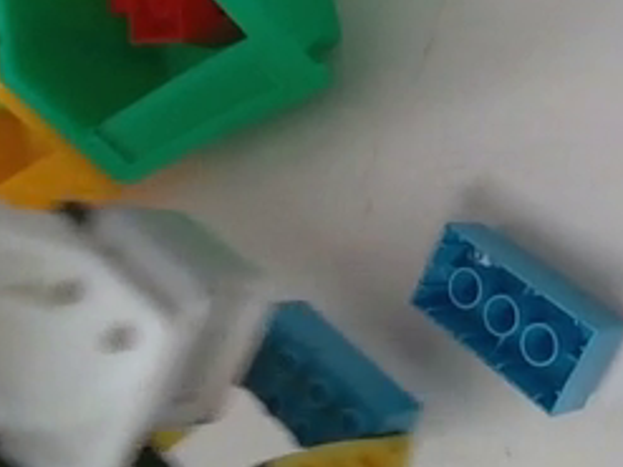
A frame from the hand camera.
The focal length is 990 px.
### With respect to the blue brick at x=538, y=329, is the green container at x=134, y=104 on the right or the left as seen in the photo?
left

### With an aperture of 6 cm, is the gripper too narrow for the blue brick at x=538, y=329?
No.

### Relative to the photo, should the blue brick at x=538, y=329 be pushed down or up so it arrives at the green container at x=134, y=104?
up

